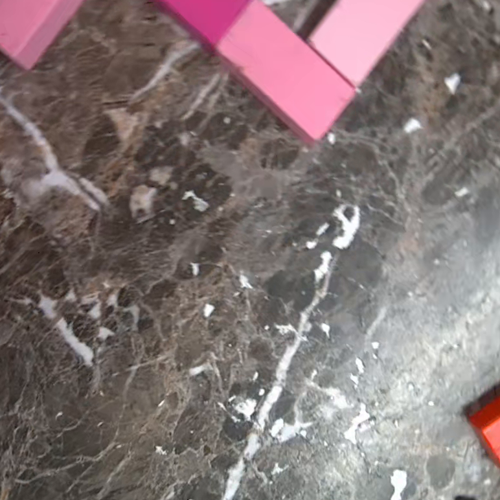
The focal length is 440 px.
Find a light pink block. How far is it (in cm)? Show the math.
Pixel: (278, 67)
Edge pixels: (233, 25), (335, 119)
Size in pixels = sqrt((335 - 233)**2 + (119 - 25)**2) = 139 px
Actual size ~ 6.0 cm
Distance = focal length * actual size / size in pixels = 440 * 6.0 / 139 = 19.0 cm
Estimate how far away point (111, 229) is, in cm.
21.3
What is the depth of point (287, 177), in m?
0.216
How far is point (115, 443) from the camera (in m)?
0.220
